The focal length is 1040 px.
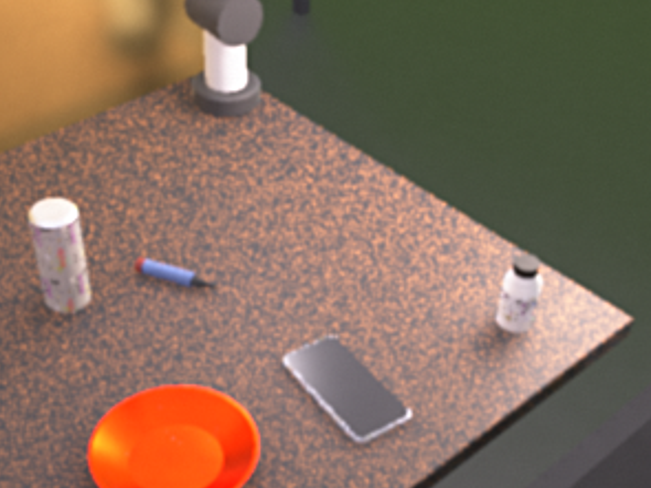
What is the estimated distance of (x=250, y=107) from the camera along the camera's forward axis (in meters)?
1.596

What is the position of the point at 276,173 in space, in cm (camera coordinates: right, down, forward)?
(-6.8, -9.8, 148.4)

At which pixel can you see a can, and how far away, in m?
[60,255], 1.184 m

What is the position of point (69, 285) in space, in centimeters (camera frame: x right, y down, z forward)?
(-29.7, 4.9, 121.4)

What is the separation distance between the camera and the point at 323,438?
1.100 meters

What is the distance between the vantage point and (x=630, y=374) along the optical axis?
228.1cm

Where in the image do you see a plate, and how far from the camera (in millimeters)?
(173, 449), 1076 millimeters

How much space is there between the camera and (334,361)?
118.1 cm

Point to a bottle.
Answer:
(519, 294)

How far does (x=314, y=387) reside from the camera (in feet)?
3.765

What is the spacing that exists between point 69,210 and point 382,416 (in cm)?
41.7

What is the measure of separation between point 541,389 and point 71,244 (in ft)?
1.823

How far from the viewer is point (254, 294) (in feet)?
4.197

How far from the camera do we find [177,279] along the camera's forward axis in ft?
4.199

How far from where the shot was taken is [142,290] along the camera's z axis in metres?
1.279

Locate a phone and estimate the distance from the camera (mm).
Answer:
[347,389], 1146 mm
